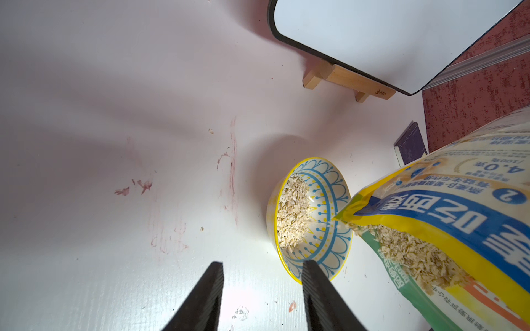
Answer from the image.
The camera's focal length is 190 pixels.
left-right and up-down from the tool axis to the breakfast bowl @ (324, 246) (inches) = right by 2.8, then down by 3.6
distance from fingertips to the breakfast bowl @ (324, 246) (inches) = 5.8
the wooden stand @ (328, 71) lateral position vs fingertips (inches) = right by 3.3
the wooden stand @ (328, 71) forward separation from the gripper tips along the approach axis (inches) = 7.9
